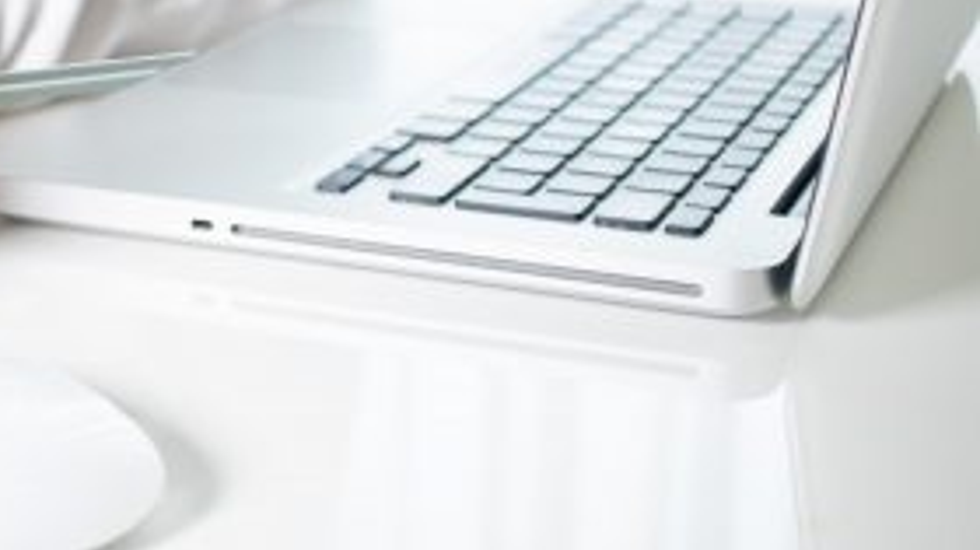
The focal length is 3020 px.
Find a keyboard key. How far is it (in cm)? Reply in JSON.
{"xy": [526, 204], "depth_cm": 72.8}
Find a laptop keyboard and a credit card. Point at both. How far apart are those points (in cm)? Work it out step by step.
Laptop keyboard: at (614, 120), depth ≈ 80.1 cm
Credit card: at (57, 82), depth ≈ 86.7 cm
Gap across the image ≈ 14.9 cm
Depth gap = 86.7 - 80.1 = 6.6 cm
Total distance = sqrt(gap across the image^2 + depth gap^2) = sqrt(14.9^2 + 6.6^2) = 16.3 cm
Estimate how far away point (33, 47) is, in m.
0.91
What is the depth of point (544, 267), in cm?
71.3
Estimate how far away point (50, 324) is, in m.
0.71
